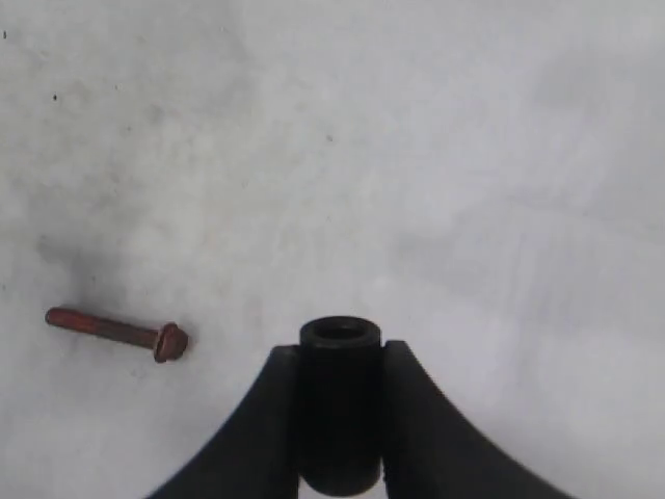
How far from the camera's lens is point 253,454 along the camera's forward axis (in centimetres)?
7.5

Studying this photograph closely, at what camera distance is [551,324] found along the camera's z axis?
9.46 inches

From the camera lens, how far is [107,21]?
25.9 centimetres

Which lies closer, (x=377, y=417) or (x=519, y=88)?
(x=377, y=417)

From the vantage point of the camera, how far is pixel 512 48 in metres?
0.24

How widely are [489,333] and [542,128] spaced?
0.327 feet

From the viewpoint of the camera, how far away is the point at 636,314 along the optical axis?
0.24 m

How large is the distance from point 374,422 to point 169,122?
0.20m

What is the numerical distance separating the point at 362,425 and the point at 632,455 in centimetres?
19.7

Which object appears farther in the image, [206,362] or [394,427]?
[206,362]

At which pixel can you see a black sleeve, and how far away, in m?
(341, 415), 0.102 m

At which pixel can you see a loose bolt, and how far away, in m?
(115, 331), 0.253 m

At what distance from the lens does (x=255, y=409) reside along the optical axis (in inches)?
3.49

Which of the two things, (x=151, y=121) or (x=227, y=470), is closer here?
(x=227, y=470)

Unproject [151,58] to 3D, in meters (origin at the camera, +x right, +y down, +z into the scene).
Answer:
(-0.094, -0.085, 0.258)

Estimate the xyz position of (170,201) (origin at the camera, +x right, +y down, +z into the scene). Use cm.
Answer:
(-8.4, -1.3, 25.7)

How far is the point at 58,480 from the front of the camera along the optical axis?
260mm

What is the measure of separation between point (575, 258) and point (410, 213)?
3.10 inches

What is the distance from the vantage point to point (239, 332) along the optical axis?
25.4 cm
